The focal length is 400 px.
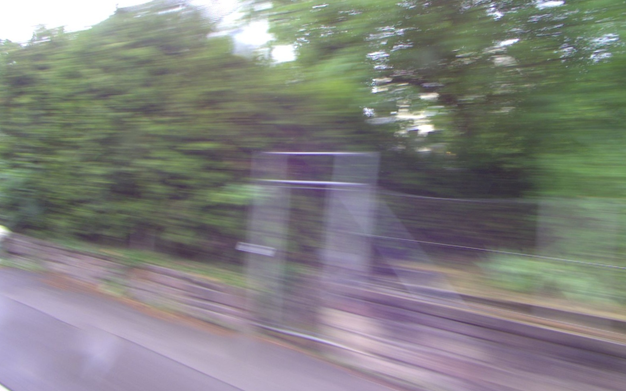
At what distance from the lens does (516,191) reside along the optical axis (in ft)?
30.1

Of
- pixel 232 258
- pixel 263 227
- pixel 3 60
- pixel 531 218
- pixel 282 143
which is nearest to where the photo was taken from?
pixel 263 227

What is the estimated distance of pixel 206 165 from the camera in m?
5.40

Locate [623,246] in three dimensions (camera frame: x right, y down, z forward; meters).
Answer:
(4.01, 0.63, 5.00)

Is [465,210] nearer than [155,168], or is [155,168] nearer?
[155,168]

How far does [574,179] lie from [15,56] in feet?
31.0

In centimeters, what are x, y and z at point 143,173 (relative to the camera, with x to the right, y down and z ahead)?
(-229, -28, 545)

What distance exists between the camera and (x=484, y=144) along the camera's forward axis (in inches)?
343

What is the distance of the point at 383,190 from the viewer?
834cm

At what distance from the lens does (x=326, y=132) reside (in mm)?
6121

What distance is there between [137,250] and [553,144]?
787cm

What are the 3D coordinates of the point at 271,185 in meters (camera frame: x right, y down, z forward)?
(-0.53, -0.13, 5.21)

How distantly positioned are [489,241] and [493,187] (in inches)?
47.3

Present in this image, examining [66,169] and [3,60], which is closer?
[66,169]

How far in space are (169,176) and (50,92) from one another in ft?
9.50

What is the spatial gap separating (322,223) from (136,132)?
304cm

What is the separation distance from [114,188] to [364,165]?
13.9ft

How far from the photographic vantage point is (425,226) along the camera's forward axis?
8661 mm

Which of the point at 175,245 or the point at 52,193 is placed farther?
the point at 52,193

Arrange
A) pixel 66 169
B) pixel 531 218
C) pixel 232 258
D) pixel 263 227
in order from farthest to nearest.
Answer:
pixel 531 218, pixel 66 169, pixel 232 258, pixel 263 227

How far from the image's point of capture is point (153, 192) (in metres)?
5.46

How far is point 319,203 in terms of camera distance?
659cm

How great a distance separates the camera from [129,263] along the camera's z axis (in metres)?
5.69
